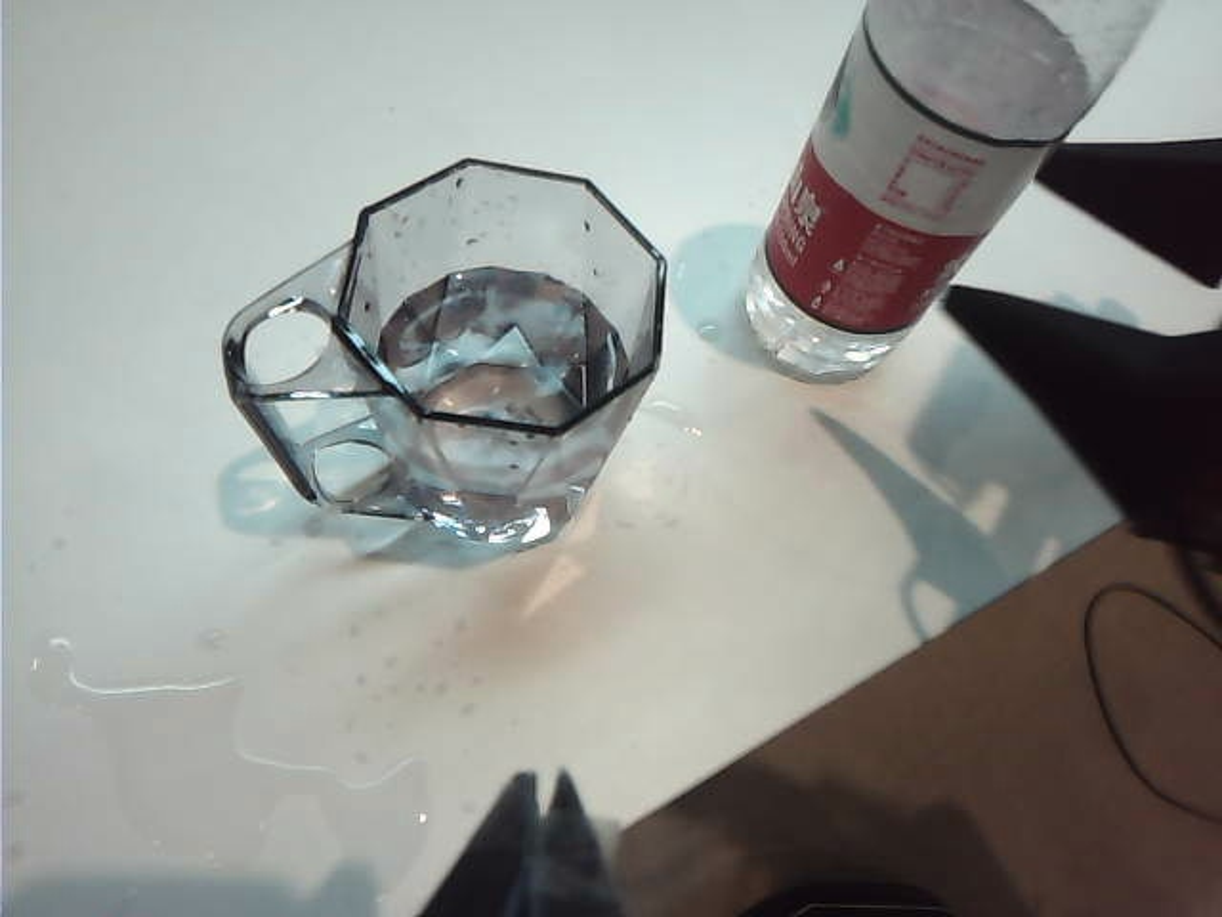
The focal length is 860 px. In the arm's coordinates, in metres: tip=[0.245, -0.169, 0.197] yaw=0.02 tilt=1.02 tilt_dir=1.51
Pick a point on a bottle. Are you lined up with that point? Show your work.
Bottle: pixel (898, 191)
Spot straight below the gripper: (511, 890)
Gap right in the image ≈ 0.093 m
Gap up in the image ≈ 0.174 m
Image right, in the arm's axes = (cos(yaw), sin(yaw)) = (cos(0.02), sin(0.02)) = (1.000, 0.020)
Image up, in the arm's axes = (-sin(yaw), cos(yaw)) = (-0.020, 1.000)
Move = gap right × image right + gap up × image up = 0.093 × (1.000, 0.020) + 0.174 × (-0.020, 1.000) = (0.090, 0.176) m
Goal = tip + move = (0.245, -0.169) + (0.090, 0.176) = (0.335, 0.007) m
Length of the move = √(0.090² + 0.176²) = 0.198 m
Lined up (within 0.02 m)? 0.198 ≥ 0.02, so no
